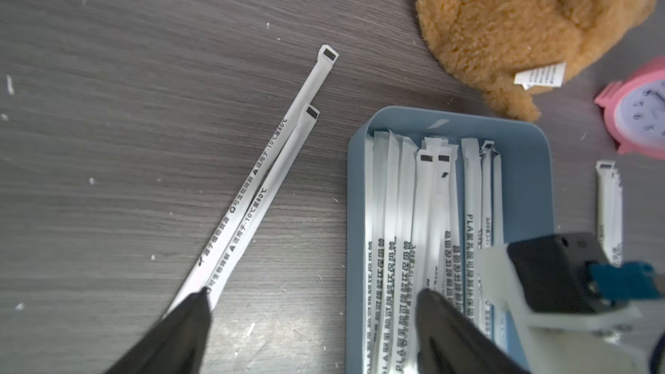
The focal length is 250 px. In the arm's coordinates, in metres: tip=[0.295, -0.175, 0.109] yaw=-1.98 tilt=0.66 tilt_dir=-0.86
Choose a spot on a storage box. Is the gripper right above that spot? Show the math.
Storage box: pixel (524, 181)
Going straight down, the gripper lands at: (266, 254)
Error right in the picture ≈ 0.232 m
Error up in the picture ≈ 0.051 m
Picture right, in the arm's axes = (cos(yaw), sin(yaw)) = (cos(-1.98), sin(-1.98)) = (-0.398, -0.917)
Picture up, in the arm's axes = (-sin(yaw), cos(yaw)) = (0.917, -0.398)
Move = error right × picture right + error up × picture up = 0.232 × (-0.398, -0.917) + 0.051 × (0.917, -0.398) = (-0.046, -0.233) m
Goal = tip + move = (0.295, -0.175) + (-0.046, -0.233) = (0.249, -0.408) m
Distance to move = √((-0.046)² + (-0.233)²) = 0.237 m
Lined up (within 0.02 m)? 0.237 ≥ 0.02, so no
